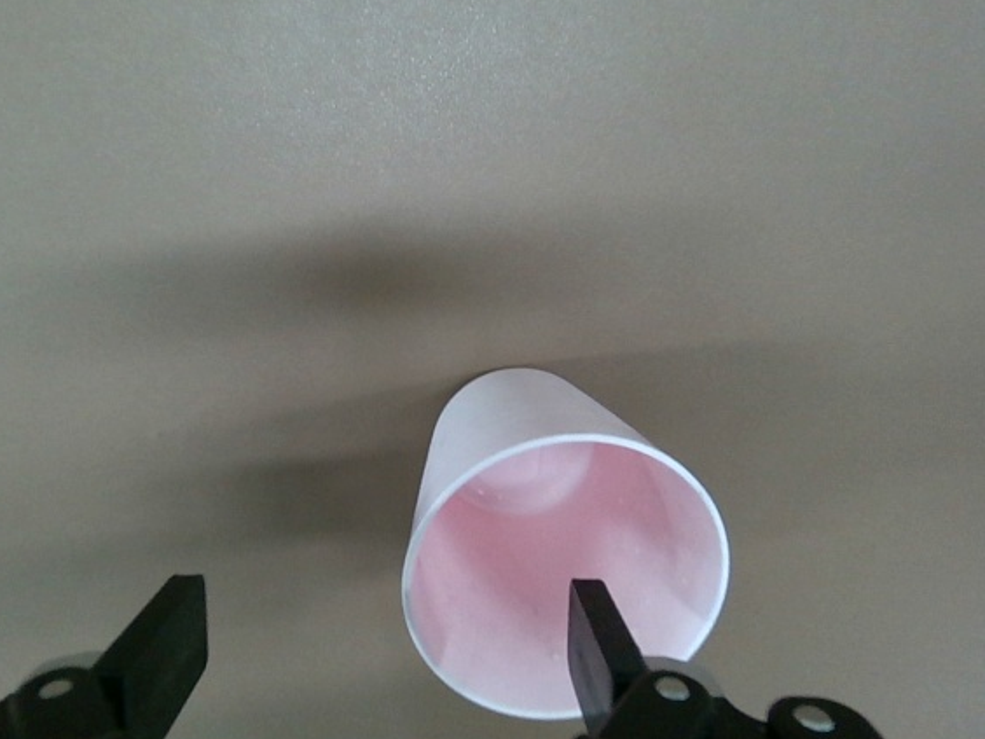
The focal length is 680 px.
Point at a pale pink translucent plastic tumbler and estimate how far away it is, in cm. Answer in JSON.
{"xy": [544, 493], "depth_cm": 23.7}
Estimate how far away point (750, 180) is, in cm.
21.2
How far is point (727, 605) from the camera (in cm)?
25.5
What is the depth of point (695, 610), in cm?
16.6
